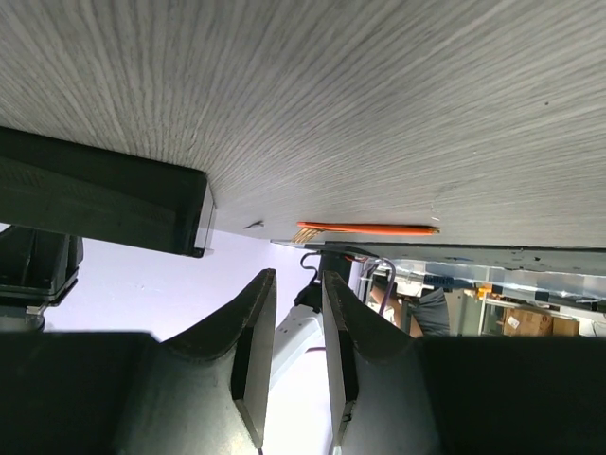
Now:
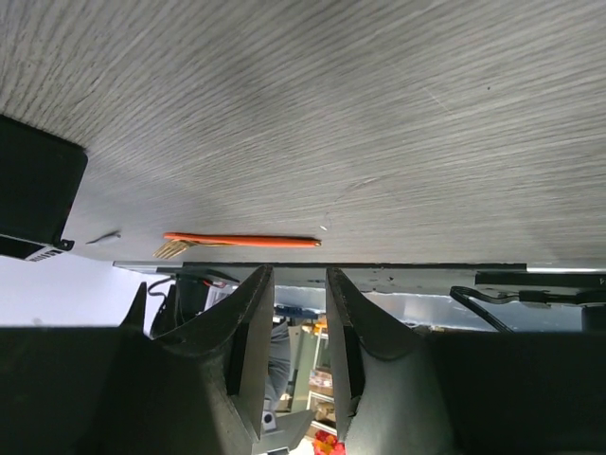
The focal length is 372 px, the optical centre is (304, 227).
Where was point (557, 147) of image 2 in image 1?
out of view
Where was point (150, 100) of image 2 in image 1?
[235, 142]
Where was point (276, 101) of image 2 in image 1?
[332, 135]
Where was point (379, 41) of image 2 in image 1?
[397, 84]
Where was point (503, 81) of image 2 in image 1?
[561, 96]
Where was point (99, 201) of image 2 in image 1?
[238, 203]
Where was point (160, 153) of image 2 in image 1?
[262, 173]
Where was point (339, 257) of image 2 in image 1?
[467, 240]
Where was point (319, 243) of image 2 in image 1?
[437, 230]
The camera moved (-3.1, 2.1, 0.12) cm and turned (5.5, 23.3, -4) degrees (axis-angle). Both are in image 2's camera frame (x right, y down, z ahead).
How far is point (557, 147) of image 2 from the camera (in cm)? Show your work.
Match in image 1: out of view, so can't triangulate
Depth ≈ 11.8 cm
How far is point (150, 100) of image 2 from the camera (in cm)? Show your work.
Match in image 1: (235, 142)
Lens distortion: small
Without the rotation = (235, 142) rotated by (-5.5, -23.3, 4) degrees = (65, 157)
Disparity in x = 65 - 150 = -85 px
Pixels from centre = 65 - 304 = -239 px
Depth = (focal length * move right - pixels from centre * move ahead) / disparity = (372 * (-3.1) - (-239) * 0.12) / (-85) = (-1153.2 - (-28.68)) / (-85) = -1124.52 / (-85) = 13.2 cm
